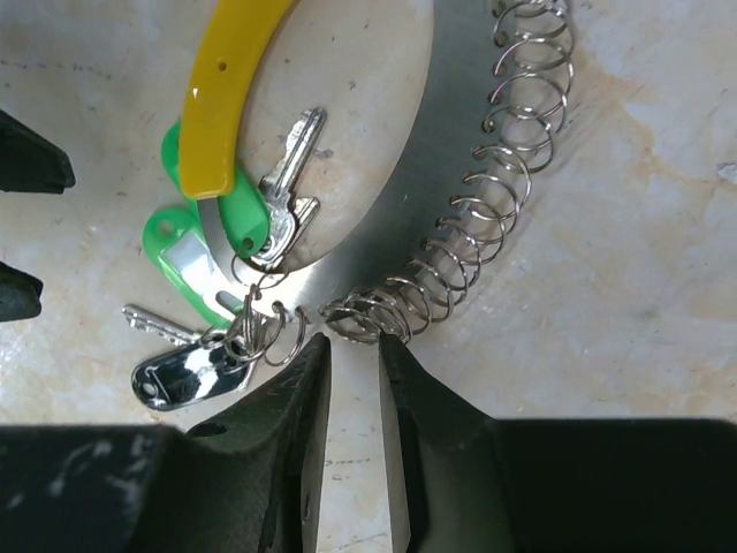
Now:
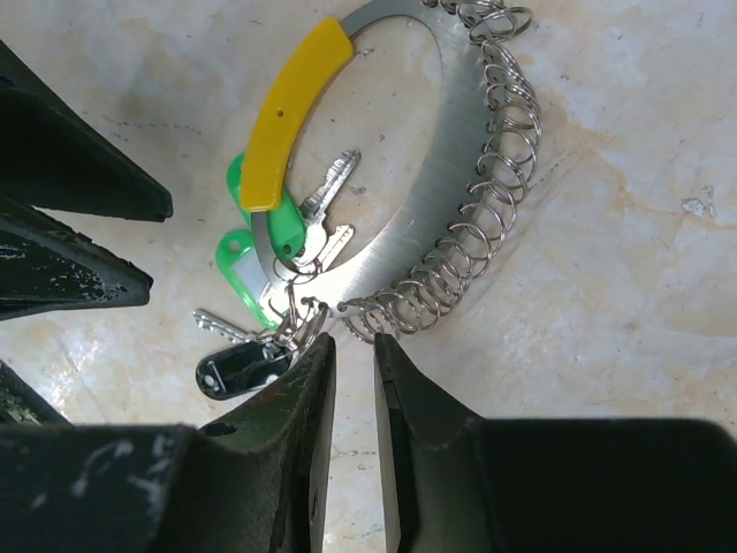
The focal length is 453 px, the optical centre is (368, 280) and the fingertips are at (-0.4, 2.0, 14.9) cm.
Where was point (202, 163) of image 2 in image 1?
[115, 118]
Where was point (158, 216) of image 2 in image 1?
[53, 185]
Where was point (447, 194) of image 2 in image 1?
[447, 160]
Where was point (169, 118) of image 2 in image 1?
[65, 55]
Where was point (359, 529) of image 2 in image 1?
[336, 541]
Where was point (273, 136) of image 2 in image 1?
[216, 97]
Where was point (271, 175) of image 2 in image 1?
[218, 150]
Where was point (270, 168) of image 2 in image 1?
[216, 141]
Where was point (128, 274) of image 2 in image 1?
[1, 280]
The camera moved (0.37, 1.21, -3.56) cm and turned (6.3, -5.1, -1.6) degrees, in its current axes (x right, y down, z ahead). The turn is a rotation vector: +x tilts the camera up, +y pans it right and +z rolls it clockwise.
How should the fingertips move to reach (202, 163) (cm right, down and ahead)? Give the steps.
Match in image 1: (115, 118)
Lens distortion: small
Without the rotation = (115, 118) rotated by (-6.3, 5.1, 1.6) degrees = (176, 172)
Disparity in x = 176 - 202 = -26 px
Pixels from centre = 176 - 368 = -192 px
Depth = (focal length * move right - pixels from centre * move ahead) / disparity = (453 * 0.37 - (-192) * (-3.56)) / (-26) = (167.61 - 683.52) / (-26) = -515.91 / (-26) = 19.8 cm
Right of the camera = (x - centre x) * depth / focal length = (202 - 368) * 19.8 / 453 = -7.3 cm
Down from the camera = (y - centre y) * depth / focal length = (163 - 280) * 19.8 / 453 = -5.1 cm
From the fingertips = (right, down, depth) - fingertips = (-7.3, -5.1, 19.8) - (-0.4, 2.0, 14.9) = (-6.9, -7.1, 4.9) cm
Between the fingers? no
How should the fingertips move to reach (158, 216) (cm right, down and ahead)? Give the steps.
Match in image 1: (53, 185)
Lens distortion: small
Without the rotation = (53, 185) rotated by (-6.3, 5.1, 1.6) degrees = (116, 232)
Disparity in x = 116 - 158 = -42 px
Pixels from centre = 116 - 368 = -252 px
Depth = (focal length * move right - pixels from centre * move ahead) / disparity = (453 * 0.37 - (-252) * (-3.56)) / (-42) = (167.61 - 897.12) / (-42) = -729.51 / (-42) = 17.4 cm
Right of the camera = (x - centre x) * depth / focal length = (158 - 368) * 17.4 / 453 = -8.1 cm
Down from the camera = (y - centre y) * depth / focal length = (216 - 280) * 17.4 / 453 = -2.5 cm
From the fingertips = (right, down, depth) - fingertips = (-8.1, -2.5, 17.4) - (-0.4, 2.0, 14.9) = (-7.7, -4.5, 2.5) cm
Between the fingers? no
